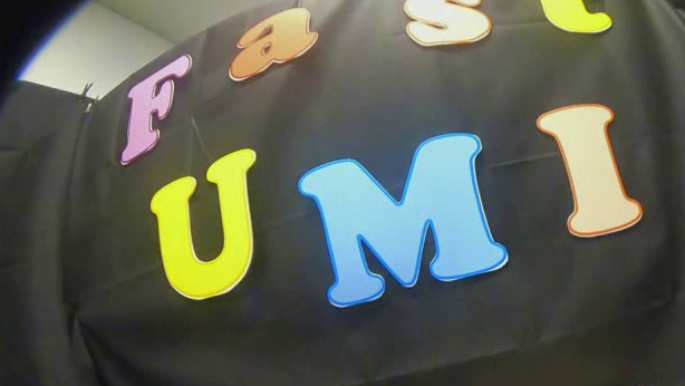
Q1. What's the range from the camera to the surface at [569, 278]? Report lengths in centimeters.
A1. I'd estimate 53.7 cm.

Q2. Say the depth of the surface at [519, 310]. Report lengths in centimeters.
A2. Depth: 55.7 cm.

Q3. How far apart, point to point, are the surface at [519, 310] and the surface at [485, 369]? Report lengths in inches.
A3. Roughly 5.9 in in a straight line.

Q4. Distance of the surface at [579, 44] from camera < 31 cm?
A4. No.

